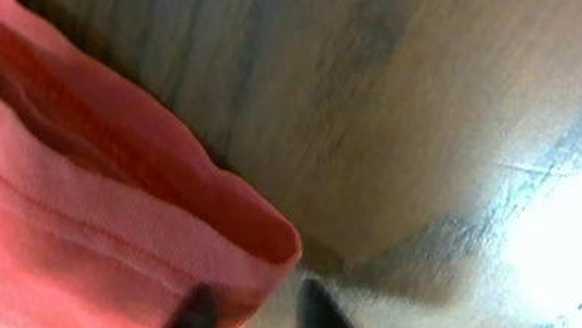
the spot at pixel (126, 151) depth value: 103 mm.
closer to camera (the spot at pixel (532, 39) vs the spot at pixel (281, 303)): The spot at pixel (532, 39).
the spot at pixel (370, 158) camera depth: 99 mm.
the spot at pixel (388, 73) z distance from camera: 94 mm.
camera-to-spot at pixel (266, 103) distance: 100 mm.
the spot at pixel (532, 39) distance from the spot at pixel (393, 270): 52 mm.
the spot at pixel (393, 270) distance from lens: 105 mm.
